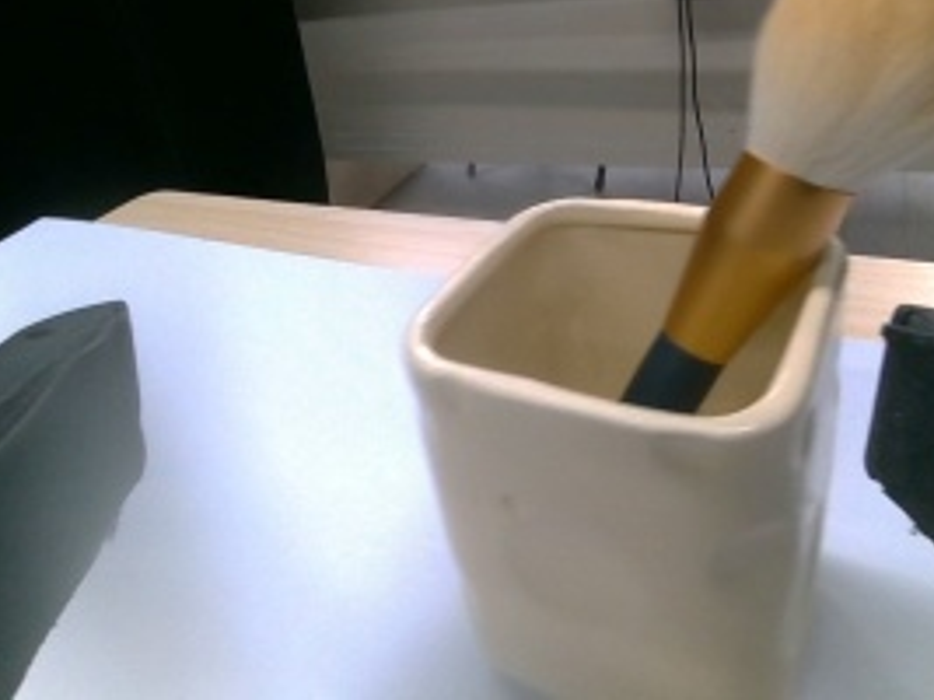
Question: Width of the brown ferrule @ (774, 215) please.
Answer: about 2.2 cm

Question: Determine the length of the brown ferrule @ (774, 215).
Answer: about 4.4 cm

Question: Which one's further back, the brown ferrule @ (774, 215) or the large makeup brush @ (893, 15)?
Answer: the brown ferrule

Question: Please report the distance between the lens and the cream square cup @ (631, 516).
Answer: about 14.2 cm

